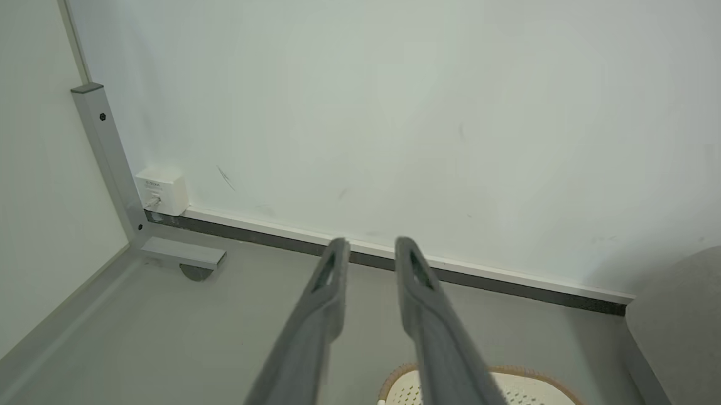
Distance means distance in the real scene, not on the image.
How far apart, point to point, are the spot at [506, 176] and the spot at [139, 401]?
roughly 72.7 centimeters

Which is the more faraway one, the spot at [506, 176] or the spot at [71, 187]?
The spot at [506, 176] lies farther out.

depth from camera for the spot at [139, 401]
Maybe 43.6 centimeters.

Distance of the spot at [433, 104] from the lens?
I'd estimate 53.6 centimeters.

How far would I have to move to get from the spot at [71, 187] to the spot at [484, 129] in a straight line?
Around 67.8 centimeters, point to point.

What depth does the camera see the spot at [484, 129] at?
The depth is 54.5 centimeters.

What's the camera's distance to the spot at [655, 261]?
Maybe 63.0 centimeters.

